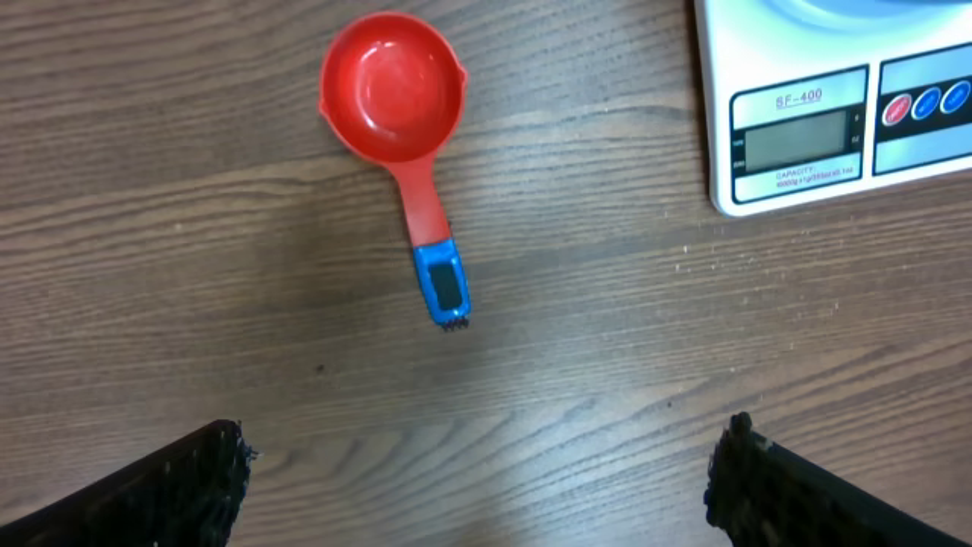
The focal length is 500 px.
need width of the display near (801, 139)
Answer in cm. Roughly is fine. Tell me briefly. Answer: Looks like 2 cm.
Along its longest axis, how long is the display near (801, 139) in cm? Roughly is fine. Answer in a sentence. Answer: It comes to about 5 cm.
Can you estimate how far the display near (801, 139) is from the scoop near (392, 73) in cm? Roughly is fine. Tell me briefly. Answer: Approximately 20 cm.
